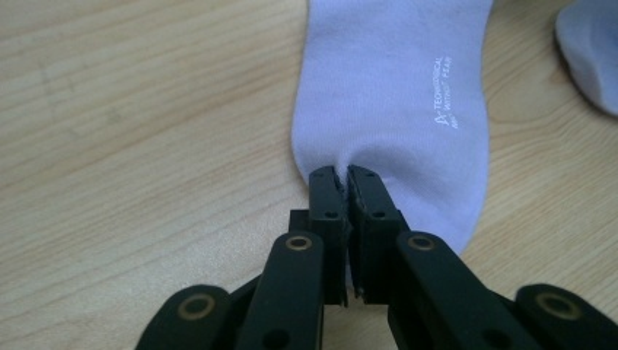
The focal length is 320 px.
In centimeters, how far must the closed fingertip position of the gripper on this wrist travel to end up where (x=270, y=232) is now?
2.8

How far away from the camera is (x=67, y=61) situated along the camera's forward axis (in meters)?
0.138

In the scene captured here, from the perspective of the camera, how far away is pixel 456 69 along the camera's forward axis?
14.0cm

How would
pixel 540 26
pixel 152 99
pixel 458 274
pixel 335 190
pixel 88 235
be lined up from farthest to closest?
pixel 540 26
pixel 152 99
pixel 88 235
pixel 335 190
pixel 458 274

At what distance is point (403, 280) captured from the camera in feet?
0.226

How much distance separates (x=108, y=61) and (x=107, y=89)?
0.015 meters

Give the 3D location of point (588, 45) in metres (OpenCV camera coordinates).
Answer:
(0.129, -0.060, 0.146)

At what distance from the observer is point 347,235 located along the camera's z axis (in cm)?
8.8

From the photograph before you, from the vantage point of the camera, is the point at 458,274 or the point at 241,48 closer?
the point at 458,274

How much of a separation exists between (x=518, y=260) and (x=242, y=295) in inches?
4.18

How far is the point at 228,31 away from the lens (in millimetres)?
150

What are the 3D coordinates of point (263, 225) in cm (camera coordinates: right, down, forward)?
(-1.7, 1.8, 11.7)

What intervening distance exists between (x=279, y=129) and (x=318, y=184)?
4.8 cm

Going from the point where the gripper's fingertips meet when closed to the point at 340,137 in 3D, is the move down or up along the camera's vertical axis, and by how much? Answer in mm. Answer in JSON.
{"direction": "up", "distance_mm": 20}

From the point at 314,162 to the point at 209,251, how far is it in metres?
0.049

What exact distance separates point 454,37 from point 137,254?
16.0 centimetres

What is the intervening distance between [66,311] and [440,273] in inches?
4.56

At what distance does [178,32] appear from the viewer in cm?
14.8

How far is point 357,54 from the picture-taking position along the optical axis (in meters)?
0.134

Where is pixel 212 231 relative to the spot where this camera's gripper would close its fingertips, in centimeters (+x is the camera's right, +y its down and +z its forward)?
(-4.5, 1.3, 0.2)

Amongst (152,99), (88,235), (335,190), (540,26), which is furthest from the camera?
(540,26)

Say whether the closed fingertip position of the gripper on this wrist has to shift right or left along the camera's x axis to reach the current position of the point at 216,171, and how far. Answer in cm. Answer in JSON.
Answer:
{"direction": "left", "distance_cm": 4.6}

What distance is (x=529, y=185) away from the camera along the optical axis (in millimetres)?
130

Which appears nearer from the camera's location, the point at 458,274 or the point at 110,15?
the point at 458,274

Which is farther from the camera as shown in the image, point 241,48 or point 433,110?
point 241,48

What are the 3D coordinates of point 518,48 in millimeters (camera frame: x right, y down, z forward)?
(105, -64, 158)

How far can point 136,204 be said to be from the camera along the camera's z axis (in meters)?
0.117
